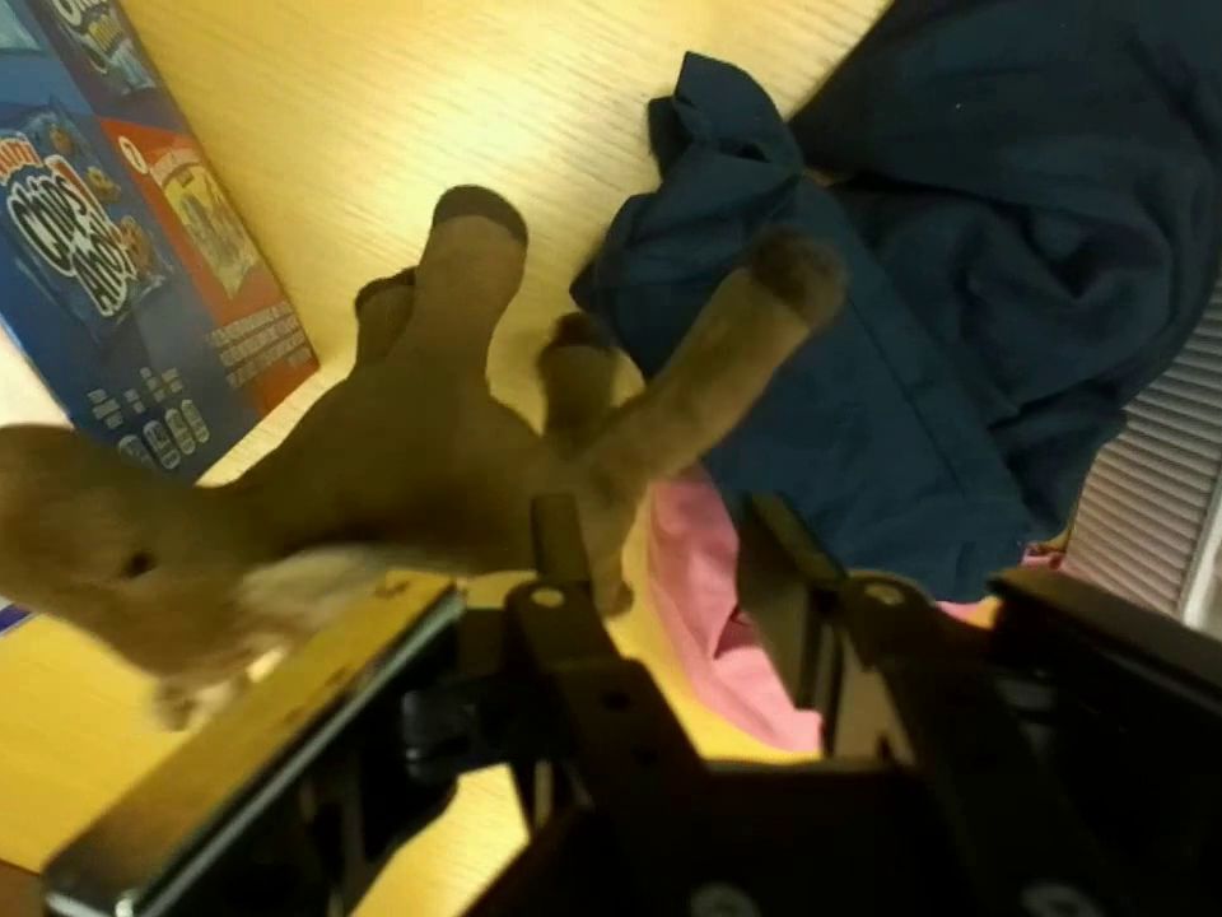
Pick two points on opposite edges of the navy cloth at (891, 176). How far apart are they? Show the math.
Actual span ≈ 21.2 cm
Endpoints: (694, 54), (1174, 352)
Span in the image = √((1174 - 694)² + (352 - 54)²) = 565 px
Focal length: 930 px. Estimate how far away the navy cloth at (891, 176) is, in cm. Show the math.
Depth = focal length × actual span / span in the image = 930 × 21.2 / 565 = 34.9 cm
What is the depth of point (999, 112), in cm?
34.9
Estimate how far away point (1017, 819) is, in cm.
7.8
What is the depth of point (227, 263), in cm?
36.2
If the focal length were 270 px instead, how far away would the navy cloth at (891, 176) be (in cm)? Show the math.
Depth = focal length × actual span / span in the image = 270 × 21.2 / 565 = 10.1 cm
